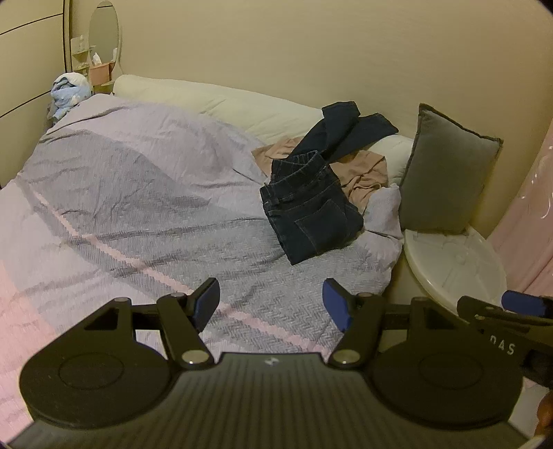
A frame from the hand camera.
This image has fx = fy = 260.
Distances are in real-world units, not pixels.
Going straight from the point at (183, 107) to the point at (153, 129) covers 0.242 metres.
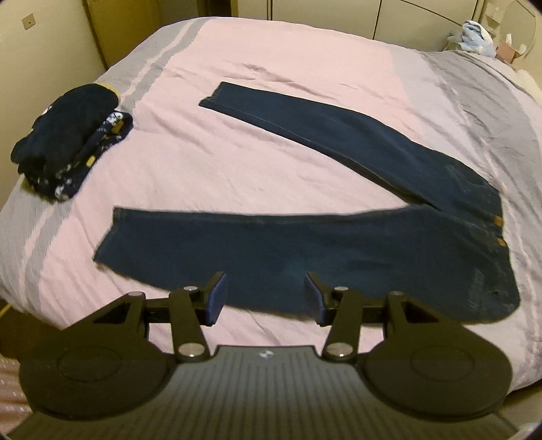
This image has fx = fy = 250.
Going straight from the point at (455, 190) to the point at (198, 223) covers 0.580 metres.
